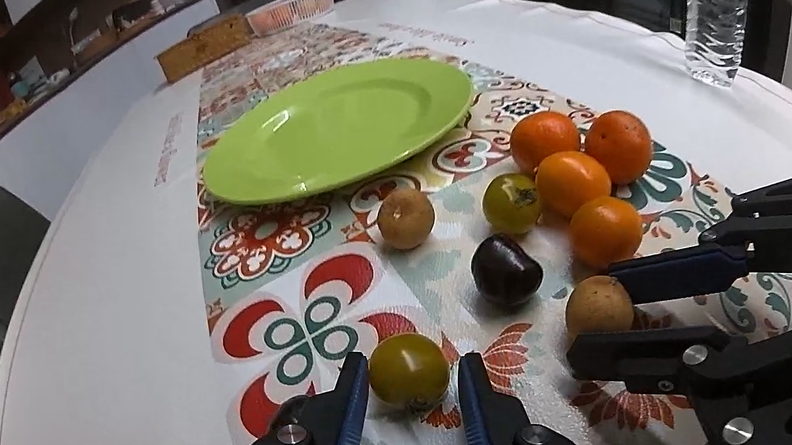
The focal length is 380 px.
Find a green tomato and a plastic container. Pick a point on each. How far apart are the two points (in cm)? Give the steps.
Green tomato: at (408, 370), depth ≈ 12.0 cm
Plastic container: at (292, 10), depth ≈ 78.5 cm
Offset across the image ≈ 75.7 cm
Depth offset = 78.5 - 12.0 = 66.5 cm
Straight-line distance = √(offset across the image² + depth offset²) = √(75.7² + 66.5²) = 100.8 cm
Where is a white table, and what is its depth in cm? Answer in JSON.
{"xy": [105, 280], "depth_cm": 23.6}
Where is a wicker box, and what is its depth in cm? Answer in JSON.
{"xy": [202, 50], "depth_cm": 76.9}
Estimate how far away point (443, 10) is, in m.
0.573
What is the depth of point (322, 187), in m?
0.201
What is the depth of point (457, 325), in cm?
15.3
